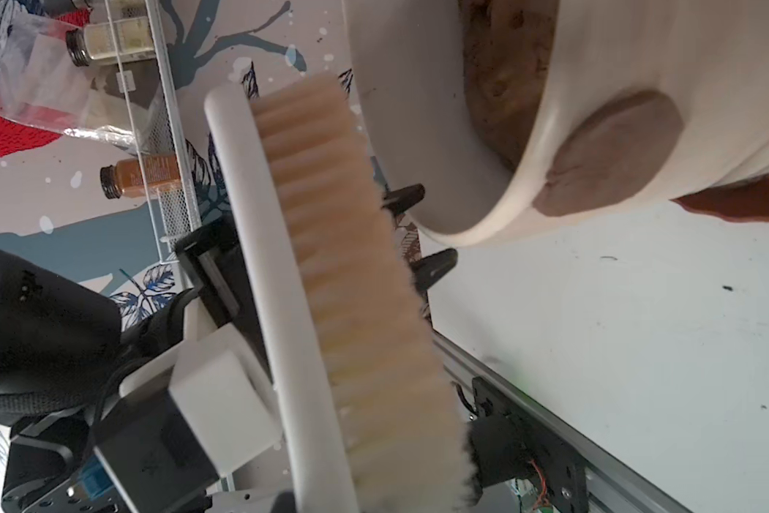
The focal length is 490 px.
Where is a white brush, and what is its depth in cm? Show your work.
Location: (343, 355)
Edge pixels: (267, 350), (421, 318)
Size in the image = √((421 − 267)² + (350 − 318)²) = 157 px
Actual size ≈ 3.0 cm
Depth = focal length × actual size ÷ size in the image = 490 × 3.0 ÷ 157 = 9.4 cm
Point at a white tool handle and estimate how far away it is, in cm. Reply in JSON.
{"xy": [328, 510], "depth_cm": 7.7}
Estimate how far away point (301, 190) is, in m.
0.100
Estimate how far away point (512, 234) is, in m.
0.168
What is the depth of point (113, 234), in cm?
74.8
